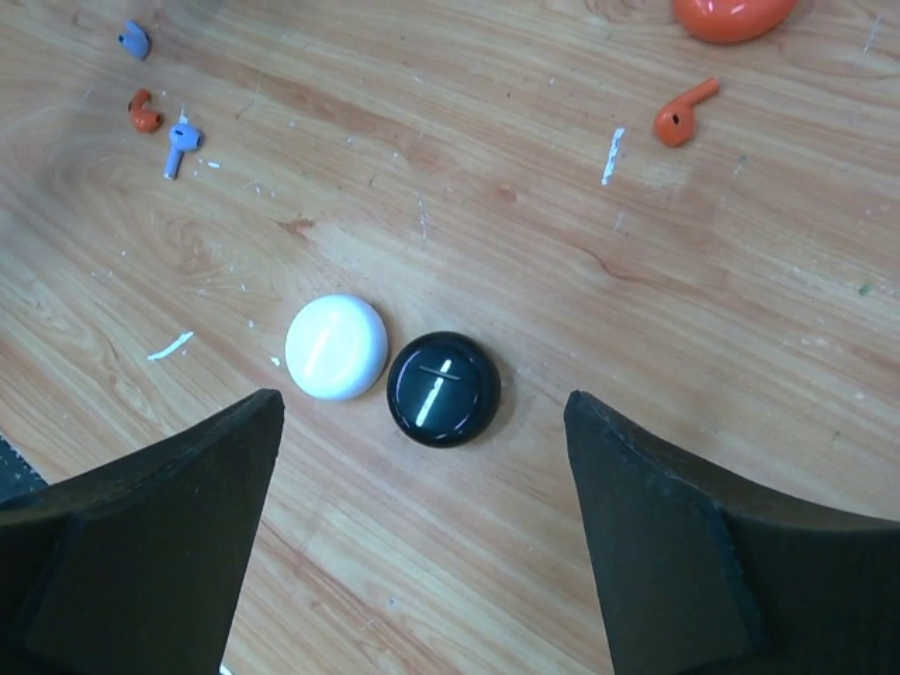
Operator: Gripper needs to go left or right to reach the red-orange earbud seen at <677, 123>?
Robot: Right.
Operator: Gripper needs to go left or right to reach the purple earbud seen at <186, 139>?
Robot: Left.
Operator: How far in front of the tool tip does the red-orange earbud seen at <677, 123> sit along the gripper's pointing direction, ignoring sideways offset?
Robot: 12.6 cm.
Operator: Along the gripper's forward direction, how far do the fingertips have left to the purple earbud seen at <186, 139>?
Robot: 20.5 cm.
